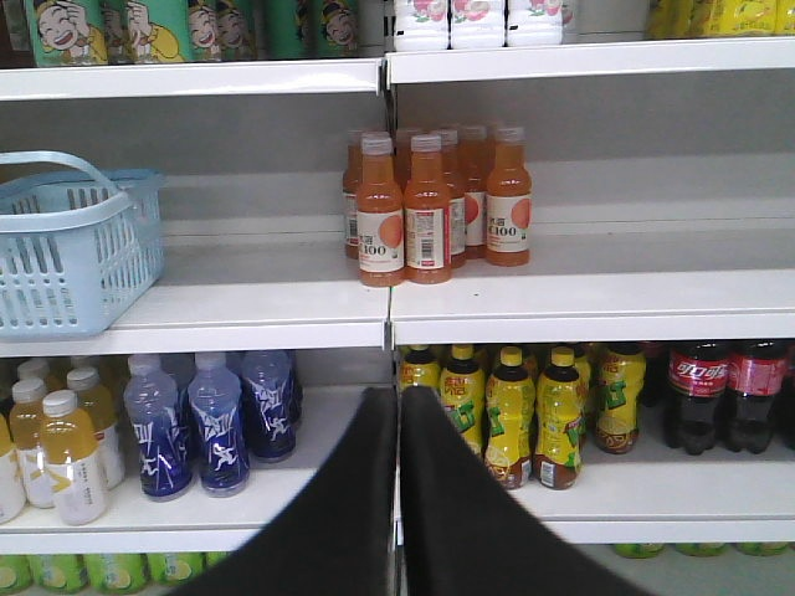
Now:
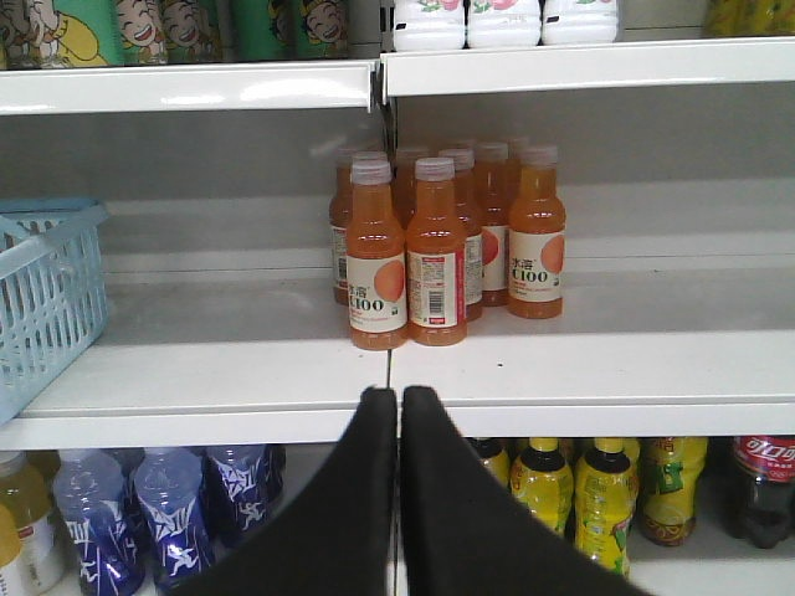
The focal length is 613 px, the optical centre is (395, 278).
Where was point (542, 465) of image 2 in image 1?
[509, 376]
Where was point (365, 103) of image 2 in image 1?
[373, 89]
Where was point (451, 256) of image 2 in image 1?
[439, 211]
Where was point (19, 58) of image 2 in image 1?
[115, 57]
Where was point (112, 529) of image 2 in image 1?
[169, 432]
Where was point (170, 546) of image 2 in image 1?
[216, 446]
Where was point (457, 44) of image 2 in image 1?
[443, 46]
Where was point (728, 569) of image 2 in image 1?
[663, 469]
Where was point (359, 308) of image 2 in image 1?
[367, 253]
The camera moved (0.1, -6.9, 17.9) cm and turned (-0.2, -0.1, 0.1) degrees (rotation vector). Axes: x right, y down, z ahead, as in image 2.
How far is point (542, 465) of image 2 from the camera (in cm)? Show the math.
Match in image 1: (509, 376)
Lens distortion: small
Corrected for the turn = (509, 376) rotated by (0.2, 0.1, -0.1) degrees = (510, 374)
Disparity in y = 374 - 465 = -91 px
Pixels from centre = 374 - 278 = 96 px
Depth = (focal length · move down - pixels from centre · move ahead) / disparity = (613 · (-6.9) - 96 · 17.9) / (-91) = (-4229.7 - 1718.4) / (-91) = -5948.1 / (-91) = 65.4 cm
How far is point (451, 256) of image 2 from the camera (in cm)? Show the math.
Match in image 1: (439, 211)
Lens distortion: small
Corrected for the turn = (439, 211) rotated by (0.2, 0.1, -0.1) degrees = (440, 209)
Disparity in y = 209 - 256 = -47 px
Pixels from centre = 209 - 278 = -69 px
Depth = (focal length · move down - pixels from centre · move ahead) / disparity = (613 · (-6.9) - (-69) · 17.9) / (-47) = (-4229.7 - (-1235.1)) / (-47) = -2994.6 / (-47) = 63.7 cm
